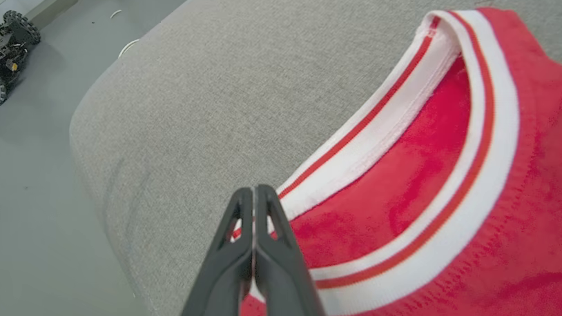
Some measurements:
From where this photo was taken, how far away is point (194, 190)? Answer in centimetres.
22.5 centimetres
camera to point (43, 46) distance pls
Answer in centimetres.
151.7 centimetres
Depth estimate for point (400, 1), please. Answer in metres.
0.256 metres
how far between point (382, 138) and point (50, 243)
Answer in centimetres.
87.8 centimetres
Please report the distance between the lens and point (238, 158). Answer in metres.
0.223 metres
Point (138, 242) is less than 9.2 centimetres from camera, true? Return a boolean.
false
